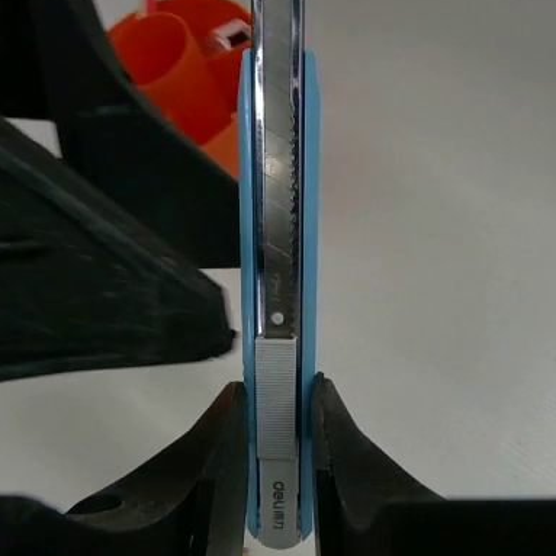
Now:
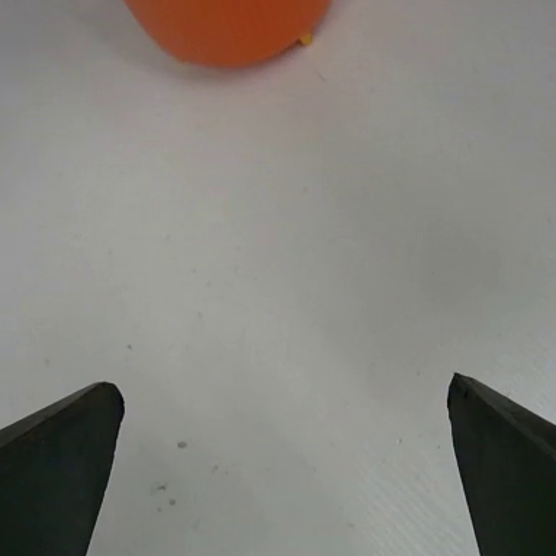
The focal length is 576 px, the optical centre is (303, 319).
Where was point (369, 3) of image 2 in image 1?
[324, 134]
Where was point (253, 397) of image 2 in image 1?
hidden
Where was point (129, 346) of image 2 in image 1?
hidden
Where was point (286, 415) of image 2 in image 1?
hidden
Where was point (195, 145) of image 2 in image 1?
hidden
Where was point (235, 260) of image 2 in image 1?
hidden
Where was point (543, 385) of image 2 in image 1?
[551, 426]
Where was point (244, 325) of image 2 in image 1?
hidden
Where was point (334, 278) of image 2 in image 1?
[348, 371]
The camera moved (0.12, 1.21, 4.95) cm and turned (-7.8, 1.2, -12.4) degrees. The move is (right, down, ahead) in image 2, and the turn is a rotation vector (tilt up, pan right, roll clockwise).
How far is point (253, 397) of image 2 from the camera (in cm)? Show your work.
Same point in image 1: hidden, so can't triangulate
Depth ≈ 33.6 cm
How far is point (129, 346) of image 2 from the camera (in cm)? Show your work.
Same point in image 1: hidden, so can't triangulate
Depth ≈ 35.6 cm
